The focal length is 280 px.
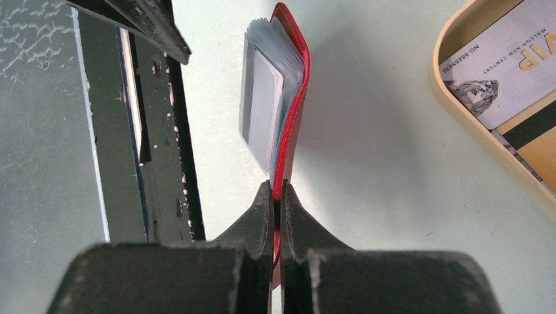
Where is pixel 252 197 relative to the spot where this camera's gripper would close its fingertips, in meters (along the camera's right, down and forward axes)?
(-0.025, 0.022, 0.122)

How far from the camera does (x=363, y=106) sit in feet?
0.763

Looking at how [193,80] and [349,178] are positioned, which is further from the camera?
[193,80]

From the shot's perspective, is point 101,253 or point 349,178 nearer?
point 101,253

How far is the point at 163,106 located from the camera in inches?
11.85

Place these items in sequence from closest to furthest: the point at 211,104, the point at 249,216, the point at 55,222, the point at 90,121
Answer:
the point at 249,216
the point at 211,104
the point at 90,121
the point at 55,222

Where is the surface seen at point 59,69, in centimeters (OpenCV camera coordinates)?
(-27.7, -11.0, 35.1)

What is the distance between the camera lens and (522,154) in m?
0.176

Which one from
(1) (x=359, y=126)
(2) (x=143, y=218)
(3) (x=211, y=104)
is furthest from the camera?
(2) (x=143, y=218)

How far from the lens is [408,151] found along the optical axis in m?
0.222

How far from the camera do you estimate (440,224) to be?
0.710 feet

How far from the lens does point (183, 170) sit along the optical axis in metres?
0.298

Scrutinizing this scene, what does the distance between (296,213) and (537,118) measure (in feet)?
0.571

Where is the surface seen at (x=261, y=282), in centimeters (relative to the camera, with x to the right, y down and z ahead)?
(-0.3, 2.2, 4.9)

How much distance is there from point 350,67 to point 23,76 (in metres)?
0.429

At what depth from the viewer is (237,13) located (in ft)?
0.880

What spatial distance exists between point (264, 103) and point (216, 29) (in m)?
0.144

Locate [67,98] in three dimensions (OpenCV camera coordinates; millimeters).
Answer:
(-264, -73, 347)

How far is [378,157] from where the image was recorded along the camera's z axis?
0.230 m

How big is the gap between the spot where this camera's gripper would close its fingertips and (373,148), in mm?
115

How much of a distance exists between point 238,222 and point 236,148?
0.613 ft

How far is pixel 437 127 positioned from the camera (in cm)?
21.4

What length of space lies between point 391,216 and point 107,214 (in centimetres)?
31.4

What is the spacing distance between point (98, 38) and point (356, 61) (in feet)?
0.966

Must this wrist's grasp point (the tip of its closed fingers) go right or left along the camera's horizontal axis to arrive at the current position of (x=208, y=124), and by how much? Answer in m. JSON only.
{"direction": "left", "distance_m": 0.071}

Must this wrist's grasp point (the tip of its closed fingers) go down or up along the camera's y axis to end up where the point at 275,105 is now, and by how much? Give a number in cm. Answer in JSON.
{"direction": "up", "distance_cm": 4.7}
